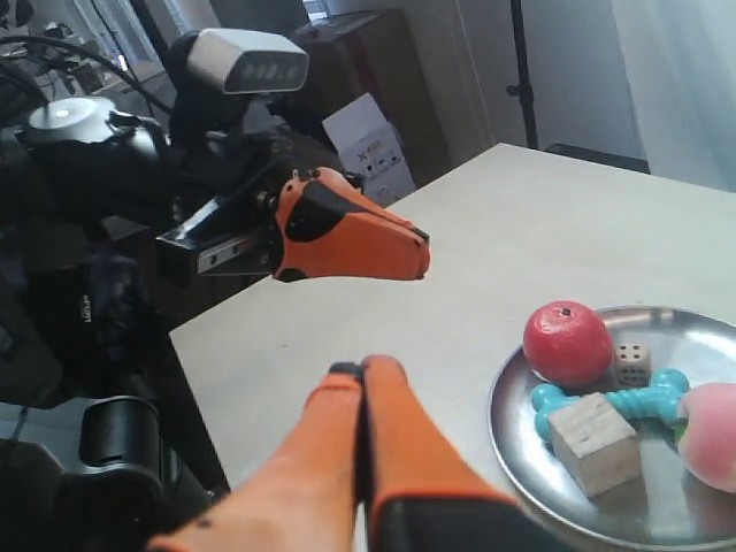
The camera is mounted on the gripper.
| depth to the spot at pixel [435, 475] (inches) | 3.0 |
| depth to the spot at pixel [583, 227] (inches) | 30.7 |
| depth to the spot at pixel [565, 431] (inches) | 17.9 |
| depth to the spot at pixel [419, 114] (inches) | 89.9 |
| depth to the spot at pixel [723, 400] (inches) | 15.9 |
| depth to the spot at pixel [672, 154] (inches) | 38.9 |
